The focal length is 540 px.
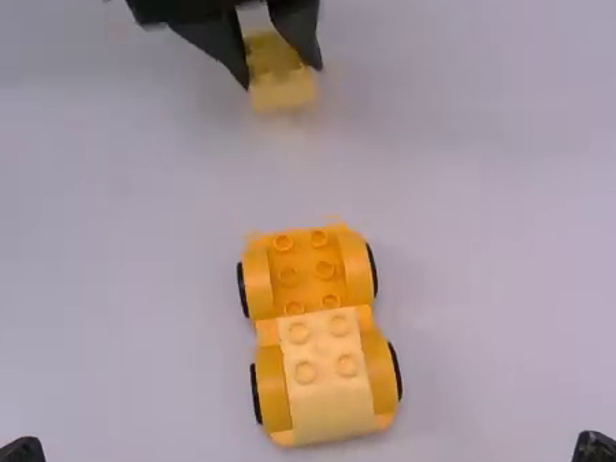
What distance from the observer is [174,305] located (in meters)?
0.256

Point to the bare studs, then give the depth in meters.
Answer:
(288, 275), 0.237 meters

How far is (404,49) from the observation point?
328 millimetres

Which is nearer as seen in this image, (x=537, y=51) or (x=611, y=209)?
(x=611, y=209)

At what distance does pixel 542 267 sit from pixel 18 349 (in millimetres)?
254

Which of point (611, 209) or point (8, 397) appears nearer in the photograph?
point (8, 397)

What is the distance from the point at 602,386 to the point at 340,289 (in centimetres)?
12.6

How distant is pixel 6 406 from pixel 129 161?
136mm

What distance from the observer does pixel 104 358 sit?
0.801 feet

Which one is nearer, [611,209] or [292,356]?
[292,356]

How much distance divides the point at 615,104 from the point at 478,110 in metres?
0.078

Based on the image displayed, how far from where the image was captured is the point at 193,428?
229 millimetres

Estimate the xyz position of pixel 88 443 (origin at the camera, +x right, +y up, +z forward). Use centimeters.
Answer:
(-9.6, -9.3, 22.7)

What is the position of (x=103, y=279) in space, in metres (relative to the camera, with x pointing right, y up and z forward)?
(-0.101, -0.024, 0.263)

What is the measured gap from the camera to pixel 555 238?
0.884 ft

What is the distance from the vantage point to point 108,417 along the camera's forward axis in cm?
23.2

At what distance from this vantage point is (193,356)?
244 mm

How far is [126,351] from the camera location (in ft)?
0.806
